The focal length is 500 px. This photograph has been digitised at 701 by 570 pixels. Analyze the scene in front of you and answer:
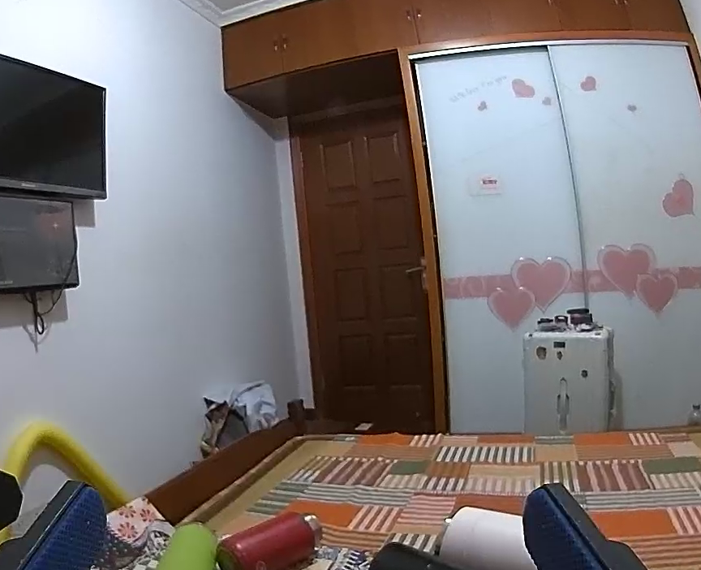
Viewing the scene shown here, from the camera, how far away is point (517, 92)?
224.9cm

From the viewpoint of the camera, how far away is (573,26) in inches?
82.80

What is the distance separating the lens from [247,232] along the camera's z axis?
2815 millimetres

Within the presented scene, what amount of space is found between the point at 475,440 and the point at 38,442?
1.362 metres

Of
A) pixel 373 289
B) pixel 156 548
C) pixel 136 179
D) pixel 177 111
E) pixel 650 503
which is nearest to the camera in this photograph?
pixel 156 548

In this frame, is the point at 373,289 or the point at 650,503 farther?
the point at 373,289

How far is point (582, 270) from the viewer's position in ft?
7.150

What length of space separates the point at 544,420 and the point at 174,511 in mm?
1495

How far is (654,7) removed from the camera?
1955mm

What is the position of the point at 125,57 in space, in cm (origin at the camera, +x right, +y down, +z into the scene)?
(-93.6, -101.5, 185.7)

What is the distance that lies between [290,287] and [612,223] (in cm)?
201.3

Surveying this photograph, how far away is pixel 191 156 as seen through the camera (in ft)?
7.617

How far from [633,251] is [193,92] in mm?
2273

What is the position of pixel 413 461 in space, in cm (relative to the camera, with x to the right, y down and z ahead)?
(18.4, 49.5, 135.7)

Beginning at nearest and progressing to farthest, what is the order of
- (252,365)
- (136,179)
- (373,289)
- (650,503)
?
(650,503) → (136,179) → (252,365) → (373,289)

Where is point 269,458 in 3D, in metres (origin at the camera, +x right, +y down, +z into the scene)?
(-0.245, 0.527, 1.457)

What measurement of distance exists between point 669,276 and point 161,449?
2.400 m

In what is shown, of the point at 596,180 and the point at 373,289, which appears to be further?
the point at 373,289

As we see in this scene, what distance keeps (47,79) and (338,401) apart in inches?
100.04

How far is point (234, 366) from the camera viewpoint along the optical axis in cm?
251.8

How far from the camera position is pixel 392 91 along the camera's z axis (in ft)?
9.635

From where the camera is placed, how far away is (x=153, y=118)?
2.038 metres

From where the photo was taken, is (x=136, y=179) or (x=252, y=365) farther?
(x=252, y=365)
